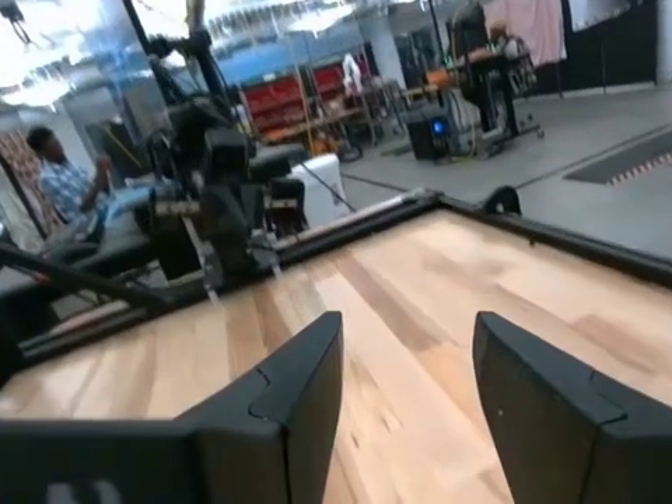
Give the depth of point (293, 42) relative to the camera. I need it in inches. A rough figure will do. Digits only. 202
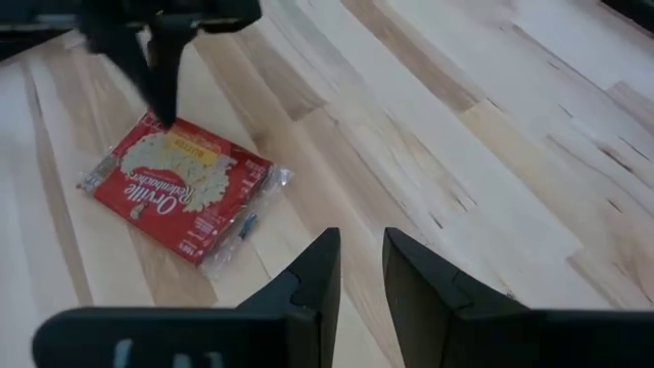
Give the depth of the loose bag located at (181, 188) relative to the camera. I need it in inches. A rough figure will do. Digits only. 12
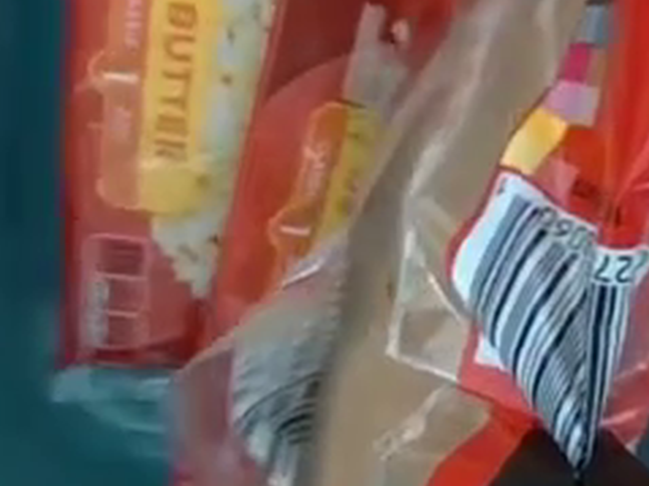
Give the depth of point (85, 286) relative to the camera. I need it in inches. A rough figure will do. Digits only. 9
